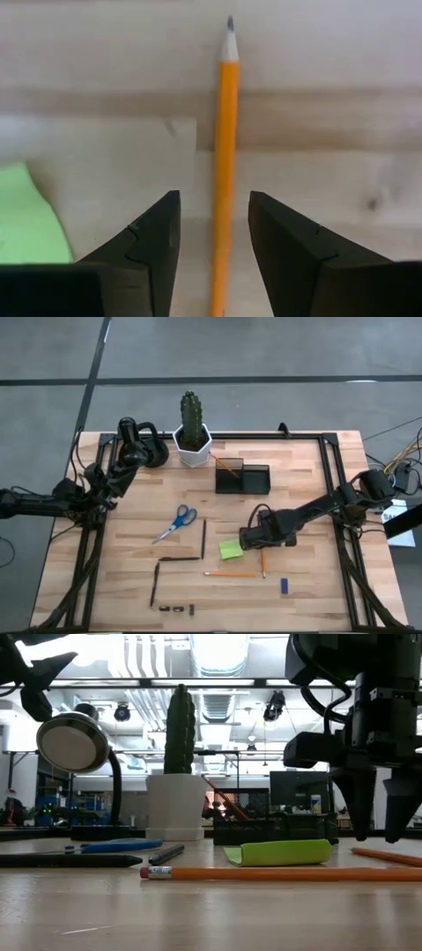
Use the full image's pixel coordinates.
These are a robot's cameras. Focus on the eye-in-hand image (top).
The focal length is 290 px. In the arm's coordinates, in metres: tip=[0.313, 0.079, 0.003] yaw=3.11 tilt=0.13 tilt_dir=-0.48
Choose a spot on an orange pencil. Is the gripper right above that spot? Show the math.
Orange pencil: at (222, 159)
Going straight down, the gripper lands at: (221, 187)
Gap right in the picture: about 0.001 m
Gap up in the picture: about 0.013 m
Picture right, in the arm's axes = (cos(yaw), sin(yaw)) = (cos(3.11), sin(3.11)) = (-1.000, 0.032)
Picture up, in the arm's axes = (-sin(yaw), cos(yaw)) = (-0.032, -1.000)
Move = gap right * picture right + gap up * picture up = 0.001 * (-1.000, 0.032) + 0.013 * (-0.032, -1.000) = (-0.001, -0.013) m
New position = tip + move = (0.313, 0.079) + (-0.001, -0.013) = (0.312, 0.066) m
Length of the move = sqrt((-0.001)^2 + (-0.013)^2) = 0.013 m
Lined up (within 0.02 m)? 0.013 < 0.02, so yes
